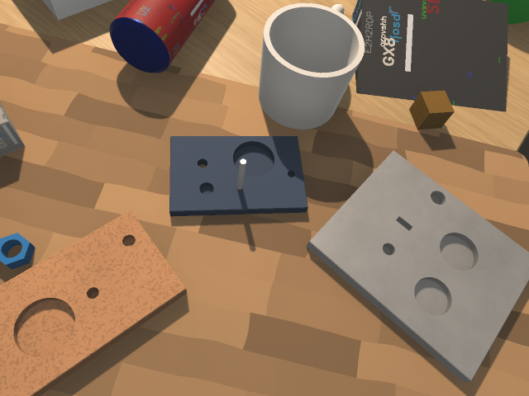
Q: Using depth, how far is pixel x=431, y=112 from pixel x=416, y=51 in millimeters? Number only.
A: 78
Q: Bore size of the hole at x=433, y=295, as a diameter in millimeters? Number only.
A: 27
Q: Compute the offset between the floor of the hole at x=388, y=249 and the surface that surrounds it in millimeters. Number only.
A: 8
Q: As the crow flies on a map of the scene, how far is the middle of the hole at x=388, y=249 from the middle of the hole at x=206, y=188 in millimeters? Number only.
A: 140
